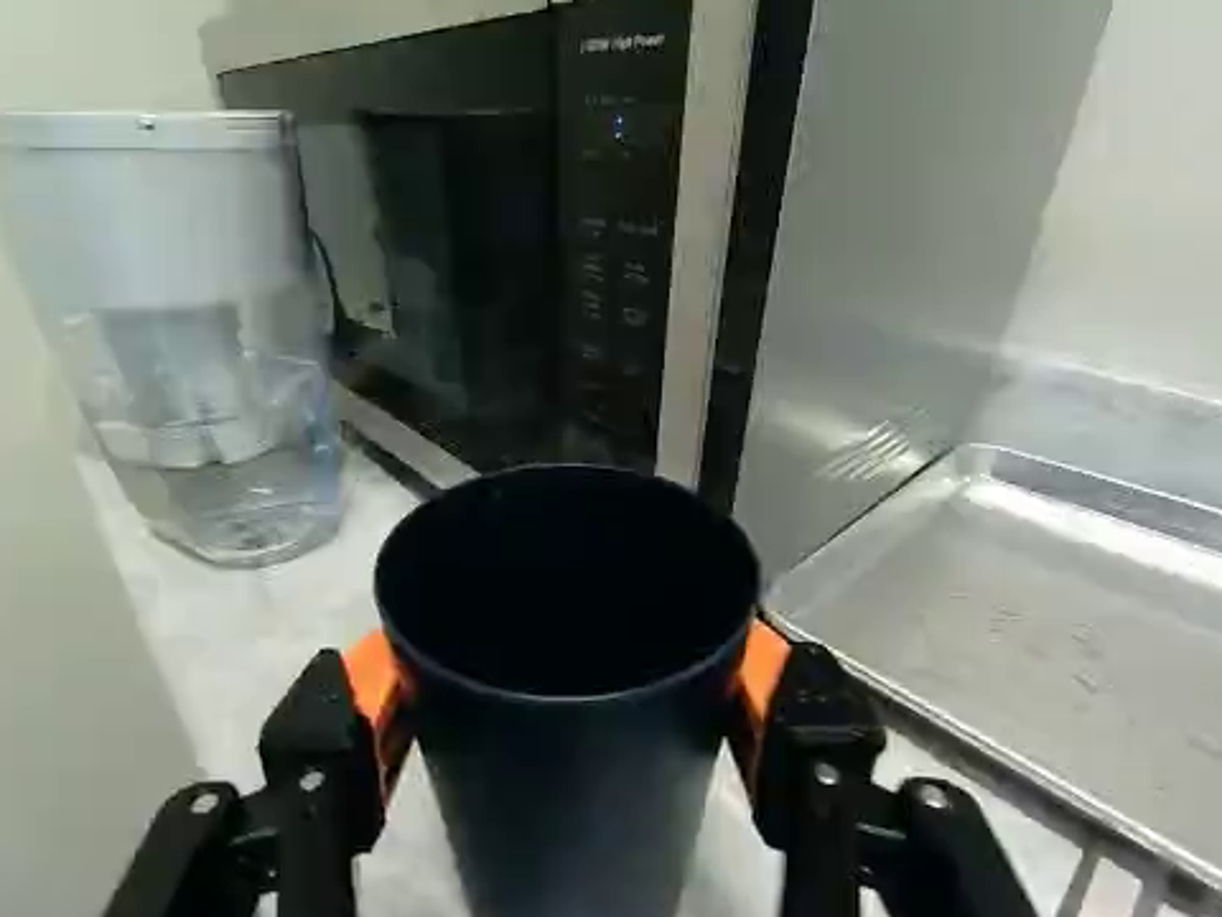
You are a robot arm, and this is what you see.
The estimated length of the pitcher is 26 centimetres.
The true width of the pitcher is 15 centimetres.
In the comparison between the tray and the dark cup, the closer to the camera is the dark cup.
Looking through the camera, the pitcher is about 32 centimetres away.
